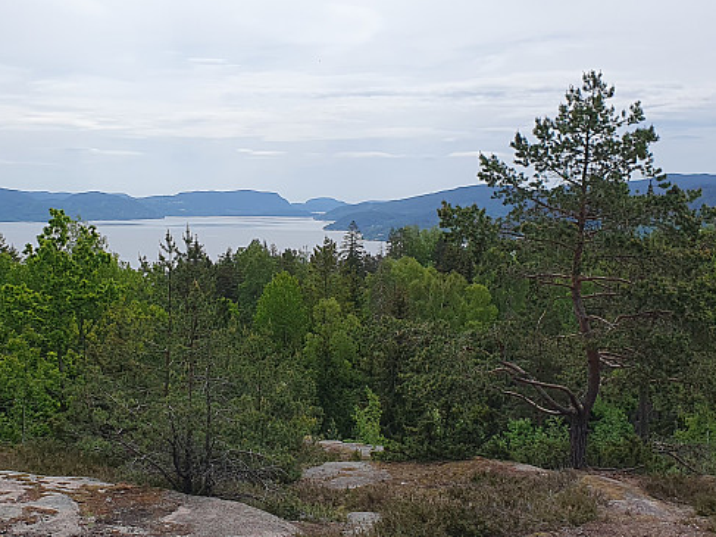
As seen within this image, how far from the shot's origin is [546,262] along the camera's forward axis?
64.1ft

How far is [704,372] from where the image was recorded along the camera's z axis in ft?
60.4

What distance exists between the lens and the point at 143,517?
39.8ft

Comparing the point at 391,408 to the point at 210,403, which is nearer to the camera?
the point at 210,403

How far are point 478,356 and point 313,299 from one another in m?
38.2

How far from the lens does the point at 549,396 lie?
67.3 feet

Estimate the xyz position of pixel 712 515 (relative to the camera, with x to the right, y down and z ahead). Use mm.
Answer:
(5865, 4219, 14549)

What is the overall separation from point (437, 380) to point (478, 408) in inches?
111

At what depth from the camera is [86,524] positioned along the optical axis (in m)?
11.3

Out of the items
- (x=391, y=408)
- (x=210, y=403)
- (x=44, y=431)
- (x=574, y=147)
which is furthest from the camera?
(x=391, y=408)

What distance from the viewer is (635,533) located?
12834 mm

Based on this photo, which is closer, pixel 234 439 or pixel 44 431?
pixel 234 439

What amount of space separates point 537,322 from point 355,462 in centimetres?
613

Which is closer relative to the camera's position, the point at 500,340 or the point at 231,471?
the point at 231,471

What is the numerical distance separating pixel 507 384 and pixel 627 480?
14.0 ft

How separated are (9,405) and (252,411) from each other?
14.0 metres

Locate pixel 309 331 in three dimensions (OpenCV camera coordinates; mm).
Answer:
(-3225, 4086, 51021)

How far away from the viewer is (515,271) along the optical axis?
19.2 meters

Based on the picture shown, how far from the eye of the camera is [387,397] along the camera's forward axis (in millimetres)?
32909

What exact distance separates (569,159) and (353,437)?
32077mm

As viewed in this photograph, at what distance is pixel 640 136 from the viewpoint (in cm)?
1816

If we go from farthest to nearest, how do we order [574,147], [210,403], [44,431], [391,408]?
[391,408] > [44,431] > [574,147] > [210,403]

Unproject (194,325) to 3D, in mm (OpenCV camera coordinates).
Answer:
(-2971, 1043, 14111)
